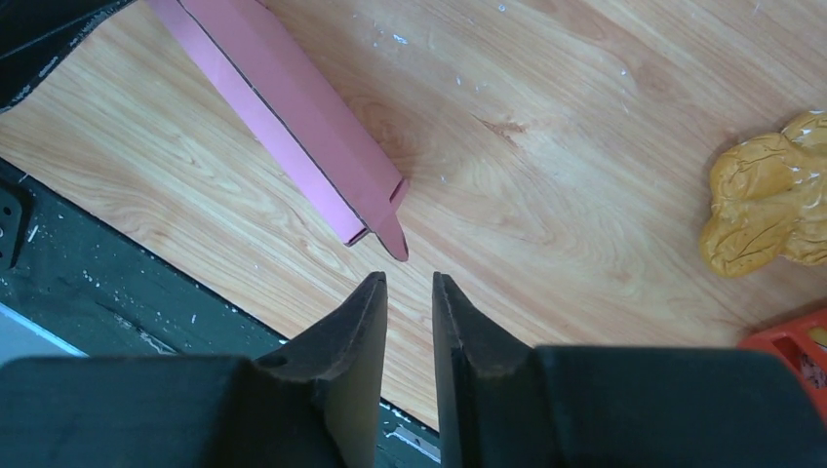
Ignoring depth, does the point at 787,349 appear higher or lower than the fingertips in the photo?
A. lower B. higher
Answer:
A.
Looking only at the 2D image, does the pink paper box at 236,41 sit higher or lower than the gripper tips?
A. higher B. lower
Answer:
A.
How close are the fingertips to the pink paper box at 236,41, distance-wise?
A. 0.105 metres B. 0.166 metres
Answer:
A.
